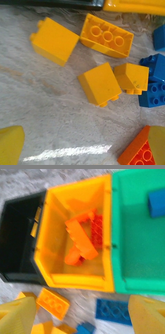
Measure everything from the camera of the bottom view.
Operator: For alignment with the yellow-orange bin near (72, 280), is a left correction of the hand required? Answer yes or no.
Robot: yes
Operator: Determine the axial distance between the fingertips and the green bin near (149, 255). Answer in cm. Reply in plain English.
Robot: Along the gripper's pointing direction, the green bin near (149, 255) lies ahead of the fingertips by 13.0 cm.
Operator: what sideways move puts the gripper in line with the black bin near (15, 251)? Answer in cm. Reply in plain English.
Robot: The side offset from the fingertips to the black bin near (15, 251) works out to 15.5 cm left.
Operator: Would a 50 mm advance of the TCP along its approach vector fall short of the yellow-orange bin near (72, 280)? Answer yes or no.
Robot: yes
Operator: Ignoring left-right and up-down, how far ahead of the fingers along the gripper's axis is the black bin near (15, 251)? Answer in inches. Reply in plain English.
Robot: The black bin near (15, 251) lies ahead of the gripper tips, along the gripper axis, by 8.5 in.
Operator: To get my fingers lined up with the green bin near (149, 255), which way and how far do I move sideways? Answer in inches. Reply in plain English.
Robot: The lateral move that lines the hand up with the green bin near (149, 255) is 4.5 in right.
